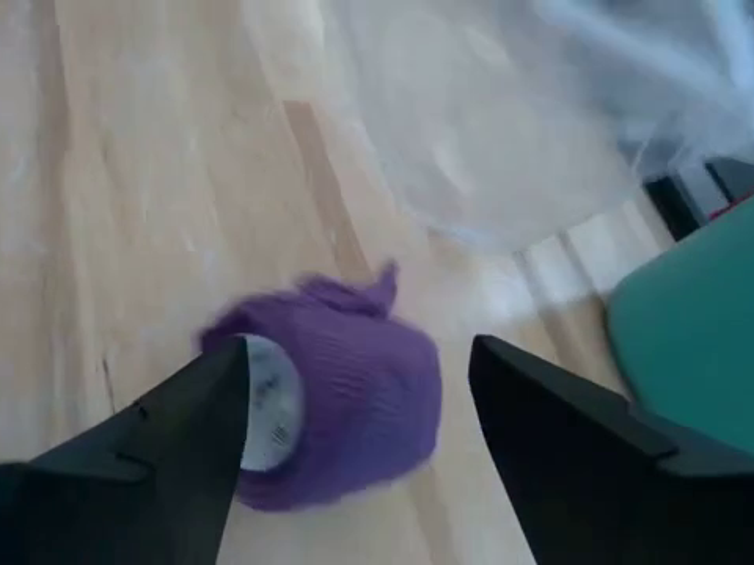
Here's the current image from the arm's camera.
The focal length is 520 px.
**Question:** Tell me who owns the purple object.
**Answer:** I can't tell from the photo who owns the purple object.

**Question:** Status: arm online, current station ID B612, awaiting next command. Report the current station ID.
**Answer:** B612

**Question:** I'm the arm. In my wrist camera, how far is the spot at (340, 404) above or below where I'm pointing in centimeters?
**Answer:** 0.7 centimeters down

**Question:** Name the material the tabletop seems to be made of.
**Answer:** Wood

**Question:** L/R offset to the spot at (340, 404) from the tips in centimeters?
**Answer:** 0.5 centimeters to the left

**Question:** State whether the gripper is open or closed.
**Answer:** Open

